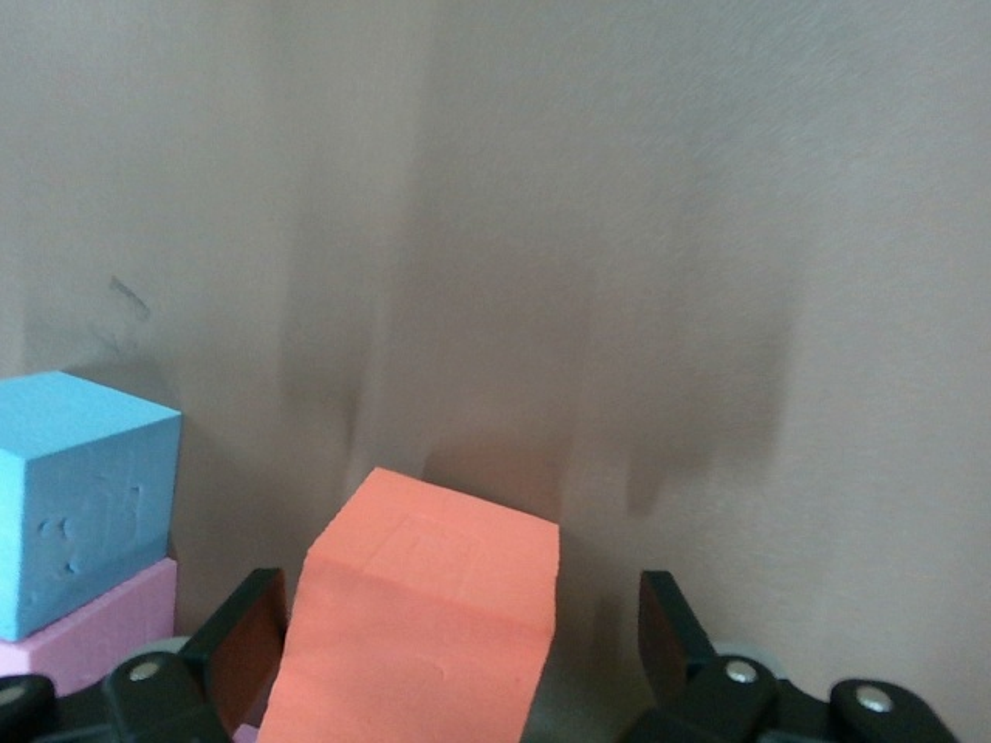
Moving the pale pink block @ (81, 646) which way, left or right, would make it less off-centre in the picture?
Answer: right
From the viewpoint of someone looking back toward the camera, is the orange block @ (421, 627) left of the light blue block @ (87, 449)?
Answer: yes
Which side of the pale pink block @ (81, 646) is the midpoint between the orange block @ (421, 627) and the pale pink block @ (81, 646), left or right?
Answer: right
